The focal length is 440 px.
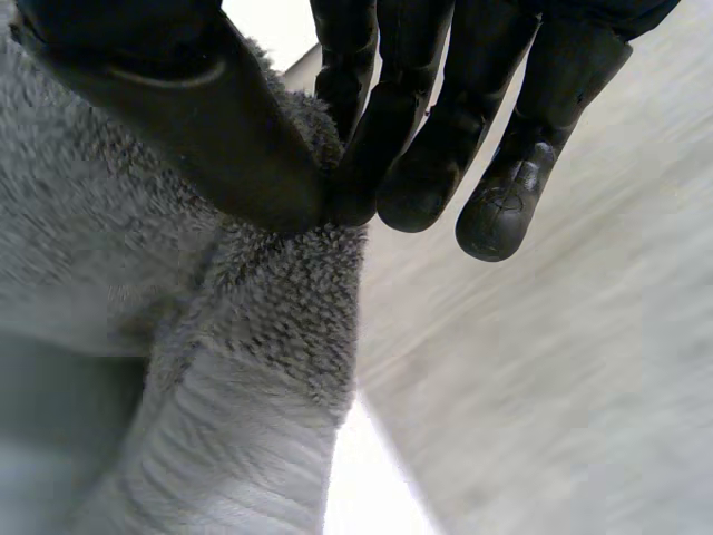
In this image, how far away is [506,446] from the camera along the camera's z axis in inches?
21.90

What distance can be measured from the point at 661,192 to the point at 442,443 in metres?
0.430

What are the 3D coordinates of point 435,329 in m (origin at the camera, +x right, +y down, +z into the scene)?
(0.118, 0.094, 0.630)

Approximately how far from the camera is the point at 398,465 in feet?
1.978

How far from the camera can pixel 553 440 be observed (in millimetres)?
537

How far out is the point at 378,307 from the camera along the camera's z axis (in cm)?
67.3

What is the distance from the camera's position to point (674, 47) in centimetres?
58.6

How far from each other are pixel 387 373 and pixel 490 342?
0.155m

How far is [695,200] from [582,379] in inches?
10.29

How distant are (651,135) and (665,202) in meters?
0.095

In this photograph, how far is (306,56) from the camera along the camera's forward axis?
85.2 centimetres

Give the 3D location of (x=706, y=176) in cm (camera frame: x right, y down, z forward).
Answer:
(43.7, -10.8, 53.6)

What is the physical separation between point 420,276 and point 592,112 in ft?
1.097

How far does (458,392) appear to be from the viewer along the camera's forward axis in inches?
23.47

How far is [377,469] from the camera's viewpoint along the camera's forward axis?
54.9 cm

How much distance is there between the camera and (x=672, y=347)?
511 millimetres

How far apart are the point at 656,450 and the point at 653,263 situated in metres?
0.219

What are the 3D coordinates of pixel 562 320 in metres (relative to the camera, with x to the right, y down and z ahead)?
(0.271, 0.073, 0.566)
